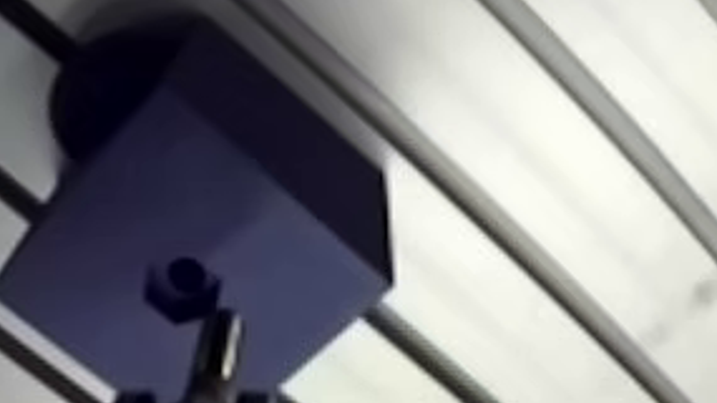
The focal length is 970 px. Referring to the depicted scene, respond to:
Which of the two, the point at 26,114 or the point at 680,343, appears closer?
the point at 26,114

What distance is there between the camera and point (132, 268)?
23.3 centimetres

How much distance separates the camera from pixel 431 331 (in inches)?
12.63

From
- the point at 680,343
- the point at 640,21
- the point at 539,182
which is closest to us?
the point at 640,21

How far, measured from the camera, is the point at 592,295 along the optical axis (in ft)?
1.040

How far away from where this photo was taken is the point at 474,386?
338mm

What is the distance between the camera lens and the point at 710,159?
296 mm

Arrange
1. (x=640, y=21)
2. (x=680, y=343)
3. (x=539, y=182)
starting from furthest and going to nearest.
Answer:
(x=680, y=343), (x=539, y=182), (x=640, y=21)

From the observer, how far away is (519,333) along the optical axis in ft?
1.057

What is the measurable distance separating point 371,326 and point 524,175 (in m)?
0.073

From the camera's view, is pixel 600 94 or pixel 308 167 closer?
pixel 308 167

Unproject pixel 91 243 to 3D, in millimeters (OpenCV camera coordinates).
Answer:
(-65, 9, 230)

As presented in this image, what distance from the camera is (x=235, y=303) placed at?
238mm

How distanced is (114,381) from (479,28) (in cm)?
14.4

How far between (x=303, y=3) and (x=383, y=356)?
123 millimetres

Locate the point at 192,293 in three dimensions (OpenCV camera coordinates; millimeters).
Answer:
(-43, 23, 245)

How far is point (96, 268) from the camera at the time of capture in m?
0.233

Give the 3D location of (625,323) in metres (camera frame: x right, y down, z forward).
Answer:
(0.091, 0.041, 0.320)

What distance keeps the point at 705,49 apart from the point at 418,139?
0.308ft

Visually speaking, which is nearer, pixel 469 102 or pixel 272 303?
pixel 272 303

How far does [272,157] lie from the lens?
0.234 m

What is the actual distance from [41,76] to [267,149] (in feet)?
0.309

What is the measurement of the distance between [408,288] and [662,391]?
0.354ft
